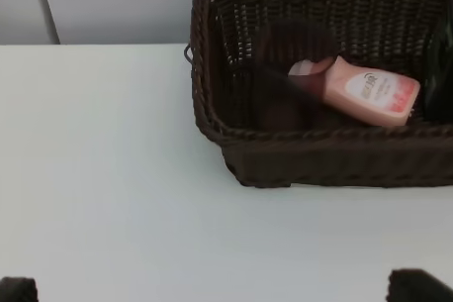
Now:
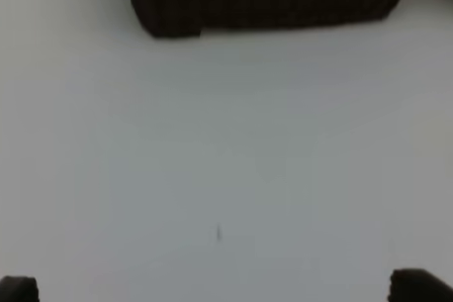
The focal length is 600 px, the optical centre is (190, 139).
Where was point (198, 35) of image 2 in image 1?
[288, 186]
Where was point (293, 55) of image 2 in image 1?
[388, 221]
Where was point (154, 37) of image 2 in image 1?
[242, 185]
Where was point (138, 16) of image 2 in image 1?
[228, 167]
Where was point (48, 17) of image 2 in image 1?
[139, 157]
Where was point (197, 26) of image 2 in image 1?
[287, 182]
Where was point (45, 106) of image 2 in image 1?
[130, 266]
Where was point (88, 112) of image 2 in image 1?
[172, 277]
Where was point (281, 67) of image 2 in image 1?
[374, 236]
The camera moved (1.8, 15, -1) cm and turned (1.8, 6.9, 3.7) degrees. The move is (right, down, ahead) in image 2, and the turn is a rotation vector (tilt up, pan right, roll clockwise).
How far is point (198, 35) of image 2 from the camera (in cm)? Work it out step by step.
Match in image 1: (288, 186)
Lens distortion: small
With the camera's turn undone = (288, 186) rotated by (-1.8, -6.9, -3.7) degrees = (219, 200)
Shift in y = 200 − 35 = 165 px
Pixels from centre = 200 − 139 = 61 px
Depth = (focal length × move down − pixels from centre × move ahead) ÷ shift = (600 × 15 − 61 × (-1)) ÷ 165 = (9000 − (-61)) ÷ 165 = 9061 ÷ 165 = 54.9 cm
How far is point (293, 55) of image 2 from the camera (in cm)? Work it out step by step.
Match in image 1: (388, 221)
Lens distortion: small
With the camera's turn undone = (388, 221) rotated by (-1.8, -6.9, -3.7) degrees = (317, 227)
Shift in y = 227 − 55 = 172 px
Pixels from centre = 227 − 139 = 88 px
Depth = (focal length × move down − pixels from centre × move ahead) ÷ shift = (600 × 15 − 88 × (-1)) ÷ 172 = (9000 − (-88)) ÷ 172 = 9088 ÷ 172 = 52.8 cm
